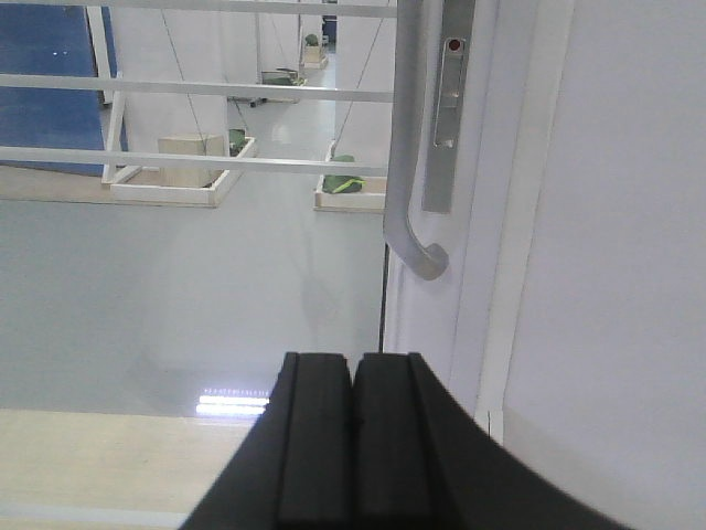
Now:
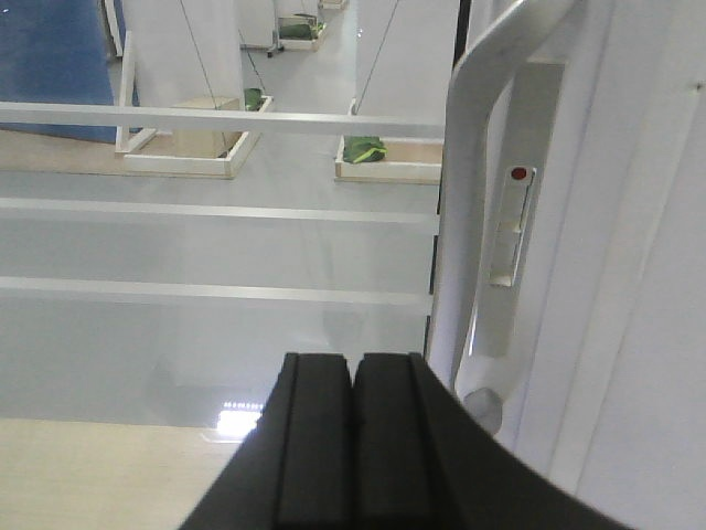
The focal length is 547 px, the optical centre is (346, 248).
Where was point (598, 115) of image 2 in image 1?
out of view
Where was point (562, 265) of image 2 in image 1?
[491, 119]
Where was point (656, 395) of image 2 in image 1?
[571, 237]
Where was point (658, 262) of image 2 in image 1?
[561, 114]
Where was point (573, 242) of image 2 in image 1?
[498, 98]
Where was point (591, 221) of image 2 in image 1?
[510, 79]
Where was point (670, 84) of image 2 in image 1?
out of view
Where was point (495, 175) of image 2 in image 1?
[439, 38]
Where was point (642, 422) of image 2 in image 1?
[563, 264]
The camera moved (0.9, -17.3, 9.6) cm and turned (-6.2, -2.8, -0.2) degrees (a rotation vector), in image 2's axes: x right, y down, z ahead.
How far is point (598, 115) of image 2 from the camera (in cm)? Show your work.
In image 1: out of view, so can't triangulate
Depth by eye ≈ 30.9 cm
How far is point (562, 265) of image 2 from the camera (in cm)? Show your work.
In image 1: (491, 119)
Lens distortion: small
Corrected for the turn = (491, 119) rotated by (6.2, 2.8, 0.2) degrees = (526, 53)
Parallax in y = 53 - 265 = -212 px
Pixels from centre = 53 - 248 = -195 px
Depth = (focal length * move down - pixels from centre * move ahead) / parallax = (547 * (-17.3) - (-195) * 9.6) / (-212) = (-9463.1 - (-1872)) / (-212) = -7591.1 / (-212) = 35.8 cm
